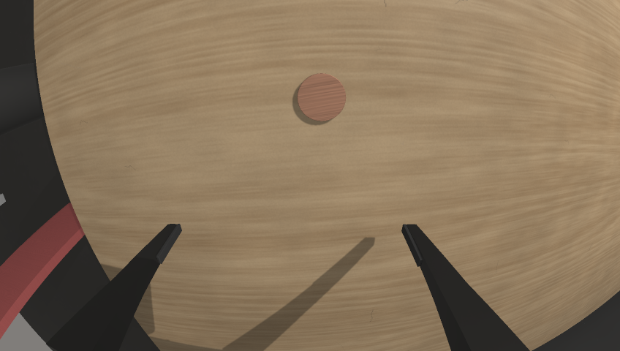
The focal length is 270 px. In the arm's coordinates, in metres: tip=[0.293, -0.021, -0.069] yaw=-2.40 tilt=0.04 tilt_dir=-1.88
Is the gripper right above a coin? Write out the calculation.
Coin: pixel (321, 97)
Going straight down, the gripper lands at: (288, 216)
Offset right in the picture ≈ 0.015 m
Offset up in the picture ≈ 0.054 m
Picture right, in the arm's axes = (cos(yaw), sin(yaw)) = (cos(-2.40), sin(-2.40)) = (-0.737, -0.675)
Picture up, in the arm's axes = (-sin(yaw), cos(yaw)) = (0.675, -0.737)
Move = offset right * picture right + offset up * picture up = 0.015 * (-0.737, -0.675) + 0.054 * (0.675, -0.737) = (0.025, -0.050) m
New position = tip + move = (0.293, -0.021) + (0.025, -0.050) = (0.318, -0.071) m
Length of the move = sqrt(0.025^2 + (-0.050)^2) = 0.056 m
Lined up (within 0.02 m)? 0.056 >= 0.02, so no
